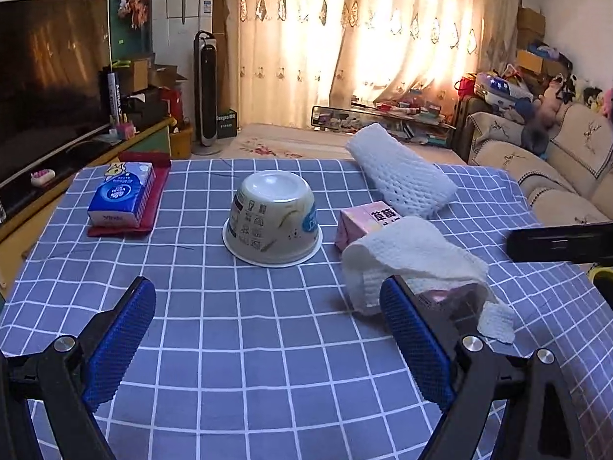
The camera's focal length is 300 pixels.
If the photo were mistakenly rotated 180 degrees and then flipped top-to-bottom, which side of centre would the blue tissue pack be on, left or right?
(1) right (2) left
1
To set a sponge in the opposite half of the image from the blue tissue pack, should the robot put it in the right or left half?
(1) right (2) left
1
